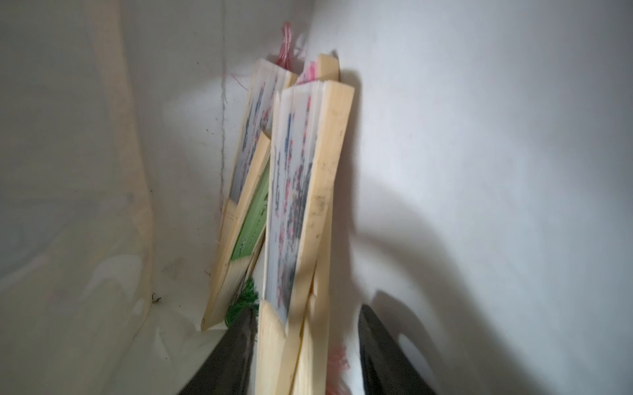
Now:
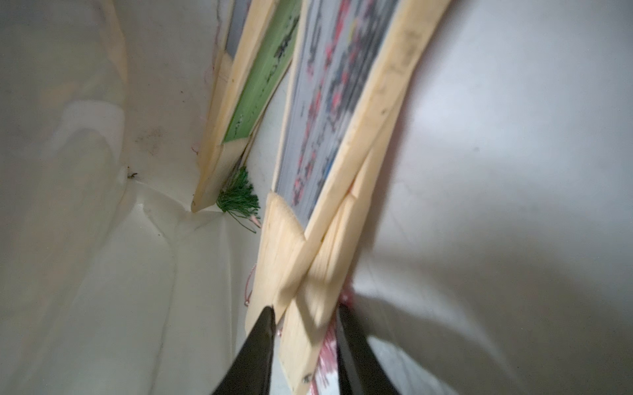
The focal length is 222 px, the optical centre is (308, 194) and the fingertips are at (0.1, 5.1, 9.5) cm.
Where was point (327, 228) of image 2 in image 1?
[303, 324]
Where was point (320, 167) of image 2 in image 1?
[288, 276]
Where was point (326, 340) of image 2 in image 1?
out of view
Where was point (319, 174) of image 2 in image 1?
[288, 281]
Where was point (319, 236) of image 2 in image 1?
[297, 332]
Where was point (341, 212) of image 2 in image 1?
[309, 308]
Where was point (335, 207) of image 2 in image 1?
[304, 305]
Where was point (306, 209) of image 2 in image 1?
[284, 311]
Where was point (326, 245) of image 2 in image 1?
[305, 340]
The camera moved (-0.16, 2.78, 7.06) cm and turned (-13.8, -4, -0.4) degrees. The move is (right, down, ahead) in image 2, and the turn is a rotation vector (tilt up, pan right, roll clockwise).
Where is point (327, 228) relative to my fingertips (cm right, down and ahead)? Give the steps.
In image 1: (303, 324)
Lens distortion: small, but non-square pixels can throw off triangulation
Estimated depth ≈ 8.2 cm
Right of the camera = (x − centre x) × depth / focal length = (327 − 308) × 8.2 / 222 = 0.7 cm
Down from the camera = (y − centre y) × depth / focal length = (228 − 194) × 8.2 / 222 = 1.3 cm
From the fingertips = (right, down, depth) − fingertips = (0.7, 1.3, 8.2) − (0.1, 5.1, 9.5) = (0.6, -3.8, -1.3) cm
Would the fingertips close on that exact spot? no
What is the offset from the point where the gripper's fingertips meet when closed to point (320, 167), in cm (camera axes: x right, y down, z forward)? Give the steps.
In image 1: (288, 276)
Lens distortion: small, but non-square pixels can throw off triangulation
Estimated depth ≈ 7.7 cm
Right of the camera = (x − centre x) × depth / focal length = (320 − 308) × 7.7 / 222 = 0.4 cm
Down from the camera = (y − centre y) × depth / focal length = (167 − 194) × 7.7 / 222 = -0.9 cm
From the fingertips = (right, down, depth) − fingertips = (0.4, -0.9, 7.7) − (0.1, 5.1, 9.5) = (0.3, -6.0, -1.8) cm
Would the fingertips close on that exact spot? no
